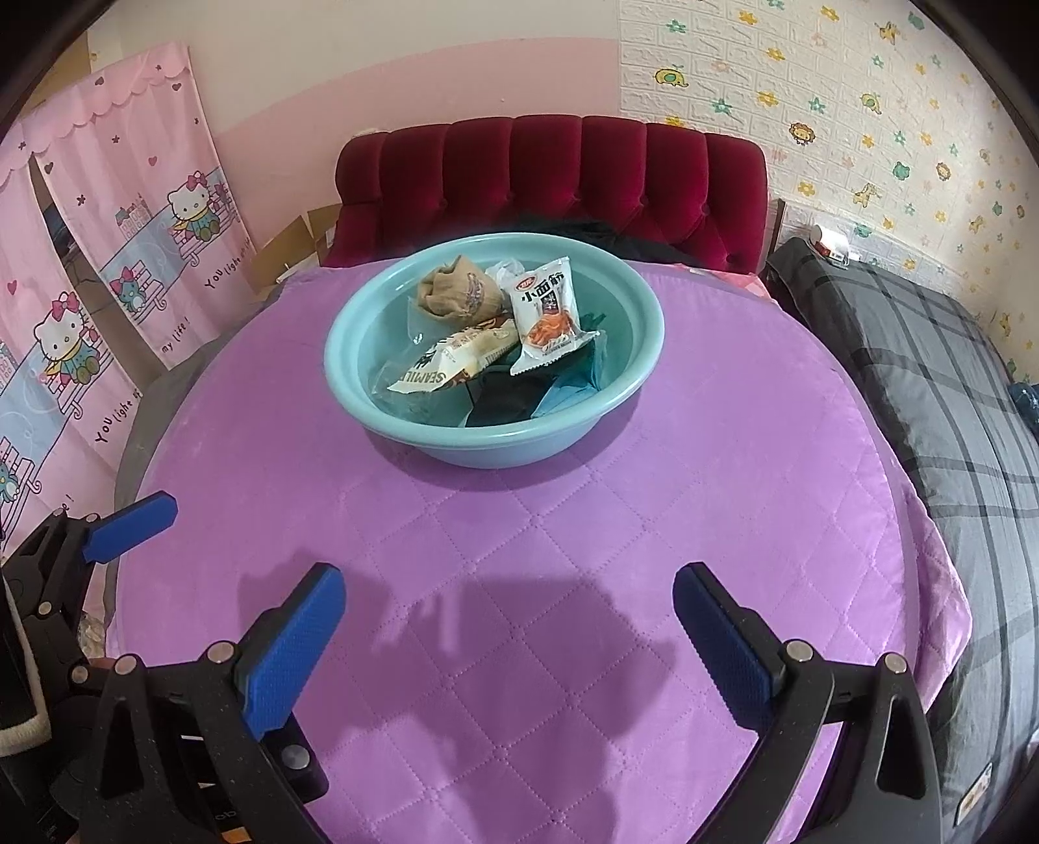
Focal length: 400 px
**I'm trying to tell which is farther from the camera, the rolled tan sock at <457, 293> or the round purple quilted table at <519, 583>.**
The rolled tan sock is deeper.

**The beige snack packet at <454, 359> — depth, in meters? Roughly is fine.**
Around 0.30 m.

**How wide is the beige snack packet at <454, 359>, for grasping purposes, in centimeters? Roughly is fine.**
4 cm

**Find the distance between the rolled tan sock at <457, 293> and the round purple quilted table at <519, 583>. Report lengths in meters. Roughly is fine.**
About 0.24 m, straight-line.

